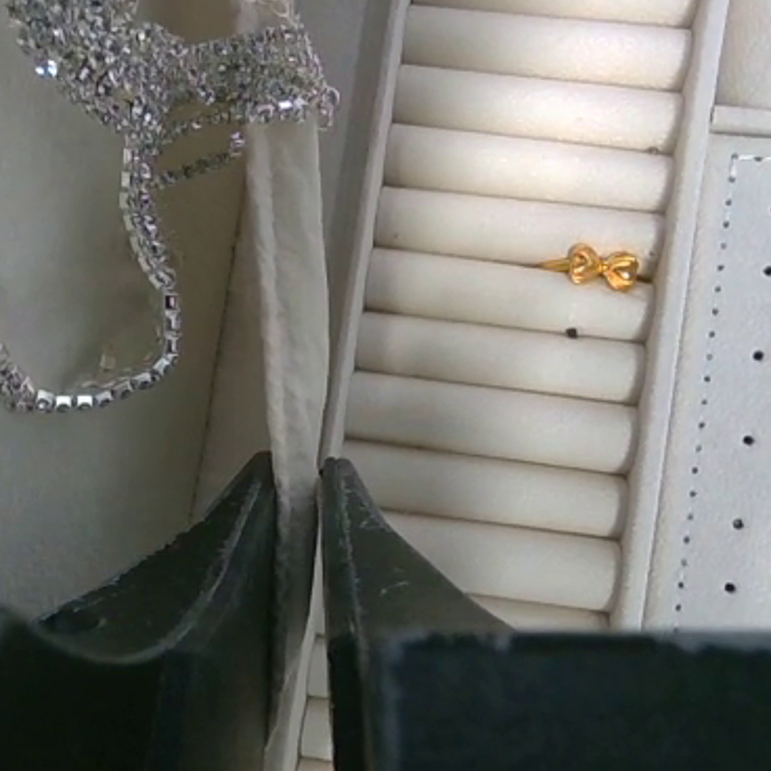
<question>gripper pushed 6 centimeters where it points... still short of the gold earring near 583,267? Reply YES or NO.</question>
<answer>NO</answer>
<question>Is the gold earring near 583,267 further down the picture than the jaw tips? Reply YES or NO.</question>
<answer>NO.</answer>
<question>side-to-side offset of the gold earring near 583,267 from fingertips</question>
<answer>About 6 centimeters right.</answer>
